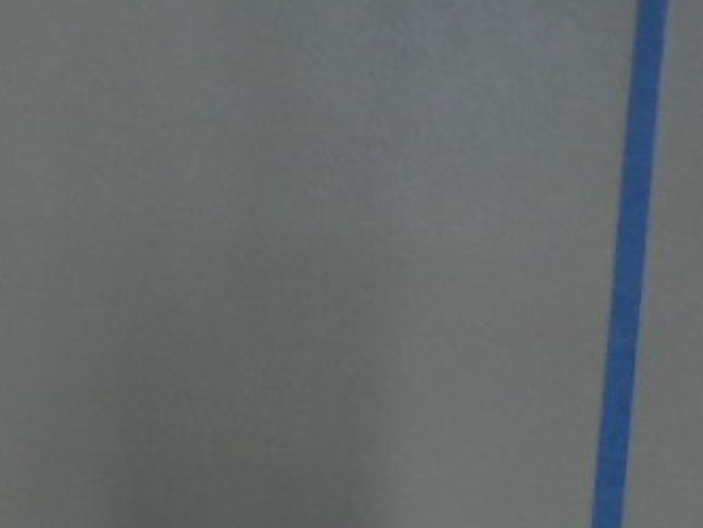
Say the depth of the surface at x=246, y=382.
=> ~333 mm
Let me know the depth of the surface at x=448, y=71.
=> ~341 mm
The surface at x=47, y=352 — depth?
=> ~341 mm
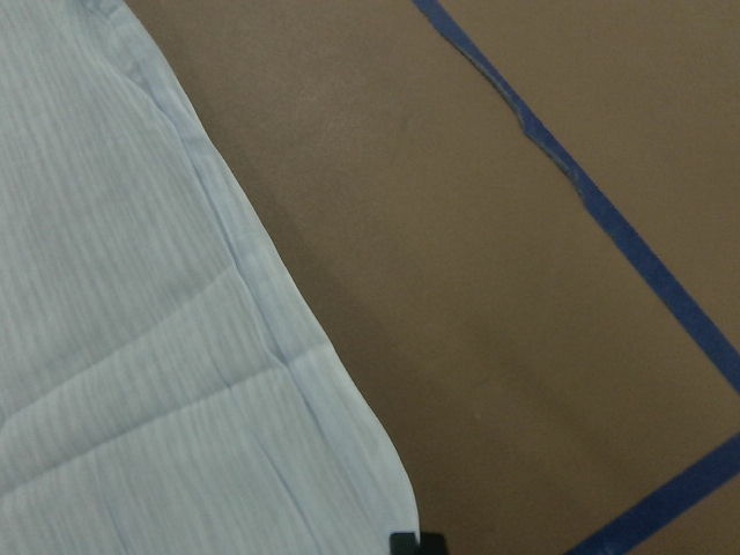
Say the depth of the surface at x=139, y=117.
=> ~245 mm
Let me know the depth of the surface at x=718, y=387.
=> ~188 mm
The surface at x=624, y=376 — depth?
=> ~192 mm
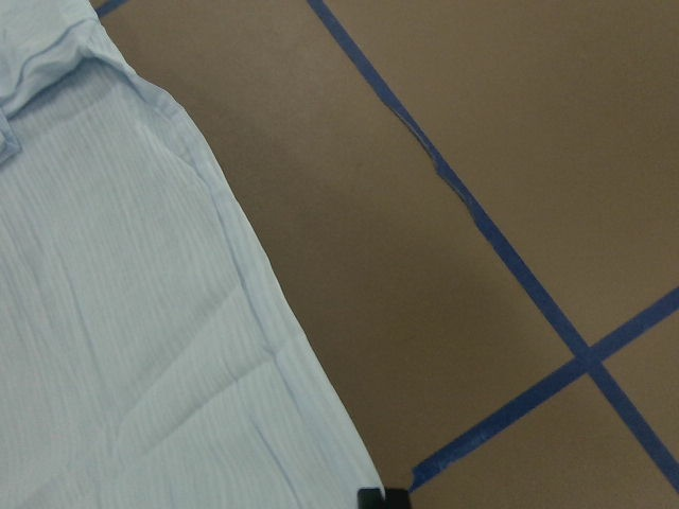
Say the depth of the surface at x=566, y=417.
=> ~272 mm
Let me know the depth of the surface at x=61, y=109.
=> ~357 mm
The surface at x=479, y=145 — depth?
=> ~317 mm
